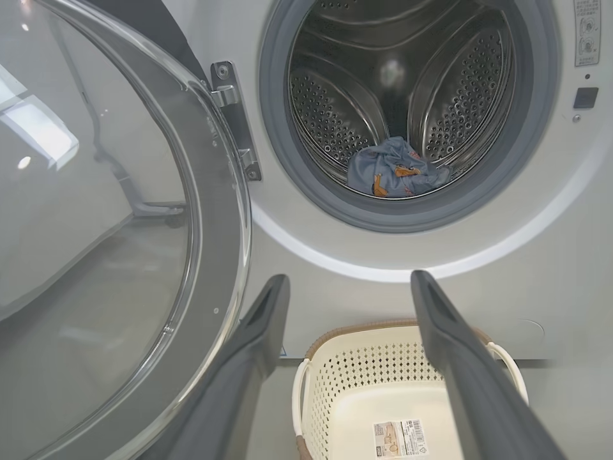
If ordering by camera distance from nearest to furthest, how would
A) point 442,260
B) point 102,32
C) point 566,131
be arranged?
point 102,32
point 566,131
point 442,260

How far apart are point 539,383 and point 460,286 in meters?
0.279

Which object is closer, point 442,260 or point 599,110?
point 599,110

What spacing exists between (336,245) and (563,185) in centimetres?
30.8

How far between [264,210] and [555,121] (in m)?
0.381

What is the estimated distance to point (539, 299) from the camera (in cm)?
45.5

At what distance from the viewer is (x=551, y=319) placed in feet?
1.557

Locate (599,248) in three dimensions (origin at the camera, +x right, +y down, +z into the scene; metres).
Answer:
(0.408, 0.024, 0.381)

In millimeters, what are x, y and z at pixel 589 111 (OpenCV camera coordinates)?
(311, -133, 307)

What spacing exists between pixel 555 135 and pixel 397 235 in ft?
0.751

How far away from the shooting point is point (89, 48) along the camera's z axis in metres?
0.234

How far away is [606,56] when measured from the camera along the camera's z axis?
0.279 metres

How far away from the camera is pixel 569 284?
427 millimetres

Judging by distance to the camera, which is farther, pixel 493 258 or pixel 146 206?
pixel 493 258

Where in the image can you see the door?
(62, 223)

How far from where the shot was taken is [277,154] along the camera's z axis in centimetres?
42.3

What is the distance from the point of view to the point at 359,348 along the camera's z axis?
532 millimetres

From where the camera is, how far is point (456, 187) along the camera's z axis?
39.6 centimetres
